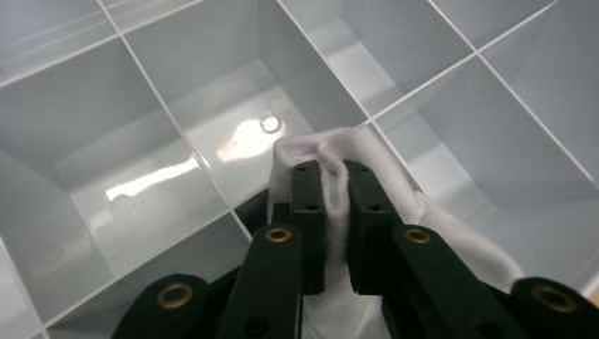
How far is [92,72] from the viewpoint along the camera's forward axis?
19.4cm

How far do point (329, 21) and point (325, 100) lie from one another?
0.463 feet

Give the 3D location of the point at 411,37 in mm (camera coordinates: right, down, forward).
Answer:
(103, -121, 280)

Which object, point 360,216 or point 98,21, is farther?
point 98,21

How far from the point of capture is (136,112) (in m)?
0.245

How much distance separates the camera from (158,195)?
244mm

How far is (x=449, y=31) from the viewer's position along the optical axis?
0.820 feet

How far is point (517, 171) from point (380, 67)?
0.163 metres

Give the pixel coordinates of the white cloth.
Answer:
(394, 191)

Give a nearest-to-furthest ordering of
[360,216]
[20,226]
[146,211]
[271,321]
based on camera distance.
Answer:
1. [271,321]
2. [360,216]
3. [20,226]
4. [146,211]

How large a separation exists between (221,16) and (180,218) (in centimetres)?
15.7

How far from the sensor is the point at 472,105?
259 mm

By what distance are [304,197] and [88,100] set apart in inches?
7.81

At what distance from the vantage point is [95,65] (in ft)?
0.629

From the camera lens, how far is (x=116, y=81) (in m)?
0.209

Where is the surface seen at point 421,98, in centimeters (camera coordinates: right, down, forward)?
(9.9, -5.8, 24.8)

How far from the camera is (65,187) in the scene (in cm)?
23.3

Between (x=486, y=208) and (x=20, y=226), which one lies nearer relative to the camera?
(x=20, y=226)
